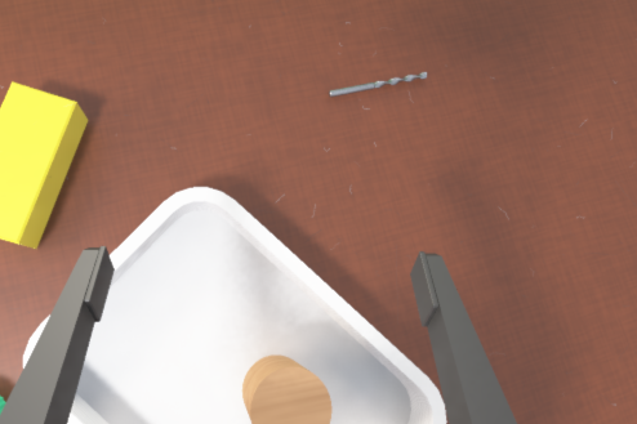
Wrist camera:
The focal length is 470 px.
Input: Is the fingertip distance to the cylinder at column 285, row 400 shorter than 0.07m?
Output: No
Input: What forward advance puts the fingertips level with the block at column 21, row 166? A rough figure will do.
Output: 0.09m
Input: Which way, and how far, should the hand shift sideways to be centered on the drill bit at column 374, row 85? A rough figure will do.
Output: Right by 0.06m
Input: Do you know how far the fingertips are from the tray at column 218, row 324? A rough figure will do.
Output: 0.12m
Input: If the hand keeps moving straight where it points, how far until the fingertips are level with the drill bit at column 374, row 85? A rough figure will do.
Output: 0.17m
